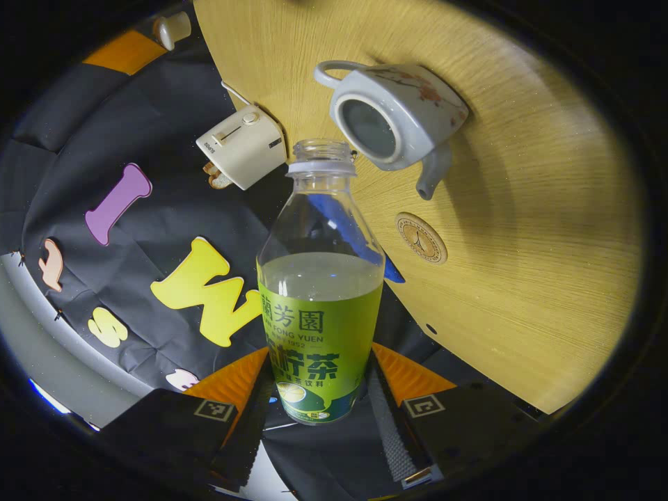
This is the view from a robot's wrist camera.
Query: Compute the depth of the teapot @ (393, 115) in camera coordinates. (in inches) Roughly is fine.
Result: 3 inches
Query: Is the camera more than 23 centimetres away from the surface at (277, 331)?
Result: no
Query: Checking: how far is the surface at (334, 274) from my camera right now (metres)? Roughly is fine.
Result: 0.09 metres
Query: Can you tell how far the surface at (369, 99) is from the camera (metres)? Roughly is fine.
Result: 0.08 metres
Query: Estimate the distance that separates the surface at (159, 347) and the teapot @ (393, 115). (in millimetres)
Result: 1018 millimetres
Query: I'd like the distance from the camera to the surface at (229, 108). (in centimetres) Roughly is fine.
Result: 46 centimetres
